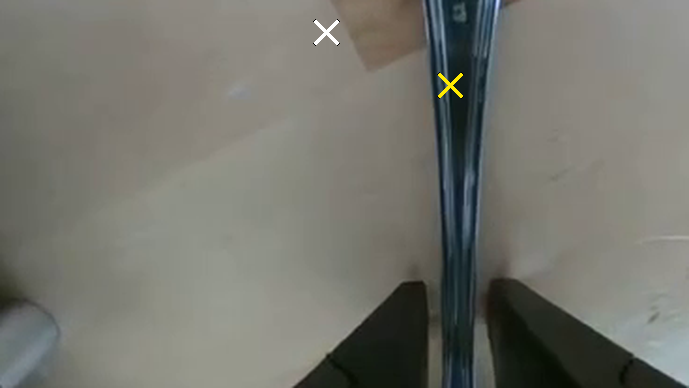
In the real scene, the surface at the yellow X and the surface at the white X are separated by 0.019 metres, point to point.
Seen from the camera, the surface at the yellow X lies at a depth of 0.087 metres.
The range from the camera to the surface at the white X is 0.089 metres.
